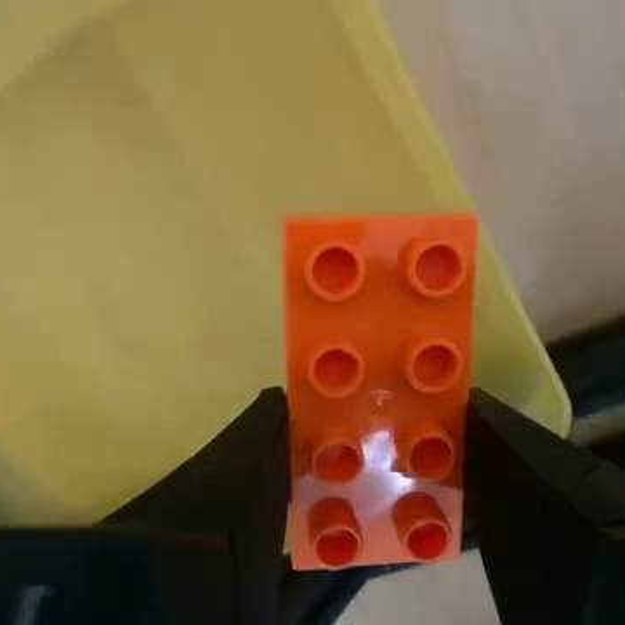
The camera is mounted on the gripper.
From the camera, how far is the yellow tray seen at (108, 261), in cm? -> That's 21.9 cm.
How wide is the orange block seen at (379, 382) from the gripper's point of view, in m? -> About 0.031 m.
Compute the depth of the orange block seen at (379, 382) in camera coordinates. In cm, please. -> Close to 9.5 cm.
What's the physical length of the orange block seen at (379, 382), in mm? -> Roughly 62 mm at its longest.
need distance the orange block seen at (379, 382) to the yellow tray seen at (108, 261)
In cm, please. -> Best guess: 15.8 cm.
